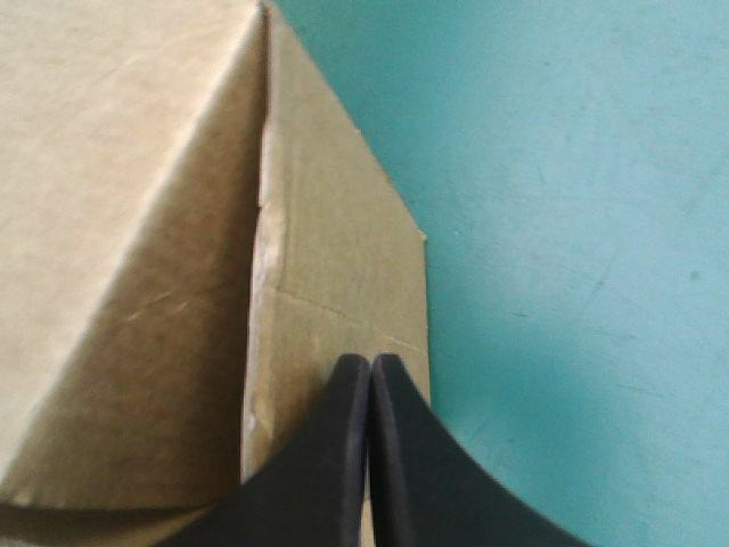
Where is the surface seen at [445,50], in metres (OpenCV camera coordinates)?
(0.042, -0.101, 0.291)

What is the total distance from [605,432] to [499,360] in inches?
2.06

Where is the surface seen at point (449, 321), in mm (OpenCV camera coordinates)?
(41, 36, 270)

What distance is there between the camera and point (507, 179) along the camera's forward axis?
27.2 centimetres

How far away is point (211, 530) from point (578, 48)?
273 millimetres

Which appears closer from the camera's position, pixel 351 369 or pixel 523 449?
pixel 351 369

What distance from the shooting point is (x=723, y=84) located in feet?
0.829

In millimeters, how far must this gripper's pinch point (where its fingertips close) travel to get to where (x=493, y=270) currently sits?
159

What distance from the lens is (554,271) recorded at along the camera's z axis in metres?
0.260

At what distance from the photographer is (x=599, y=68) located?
268 mm

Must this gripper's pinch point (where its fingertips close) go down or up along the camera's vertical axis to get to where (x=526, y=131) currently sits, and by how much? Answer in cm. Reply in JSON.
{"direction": "up", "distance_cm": 8.8}

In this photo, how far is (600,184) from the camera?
0.855ft

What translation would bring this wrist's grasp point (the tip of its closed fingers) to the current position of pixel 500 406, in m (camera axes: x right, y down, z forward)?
(0.061, 0.041, 0.136)

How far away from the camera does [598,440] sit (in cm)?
24.5

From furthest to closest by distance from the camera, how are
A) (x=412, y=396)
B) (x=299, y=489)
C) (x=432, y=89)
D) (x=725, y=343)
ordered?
(x=432, y=89)
(x=725, y=343)
(x=412, y=396)
(x=299, y=489)

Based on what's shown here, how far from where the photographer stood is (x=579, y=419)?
248 millimetres

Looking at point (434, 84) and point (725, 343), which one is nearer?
point (725, 343)

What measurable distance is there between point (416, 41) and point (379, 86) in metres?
0.029

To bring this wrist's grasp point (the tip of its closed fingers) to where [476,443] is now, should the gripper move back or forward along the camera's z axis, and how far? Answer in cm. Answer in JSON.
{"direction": "forward", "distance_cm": 13.6}

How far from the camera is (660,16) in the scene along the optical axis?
0.866 feet

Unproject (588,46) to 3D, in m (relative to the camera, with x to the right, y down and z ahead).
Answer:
(0.107, -0.096, 0.271)

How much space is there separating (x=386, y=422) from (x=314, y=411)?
1.2 centimetres

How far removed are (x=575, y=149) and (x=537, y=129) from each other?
0.067 feet

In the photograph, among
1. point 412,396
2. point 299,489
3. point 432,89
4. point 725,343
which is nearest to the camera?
point 299,489

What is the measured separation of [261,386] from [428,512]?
0.044 metres

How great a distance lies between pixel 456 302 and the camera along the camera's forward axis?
0.271m

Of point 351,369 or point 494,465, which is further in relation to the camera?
point 494,465
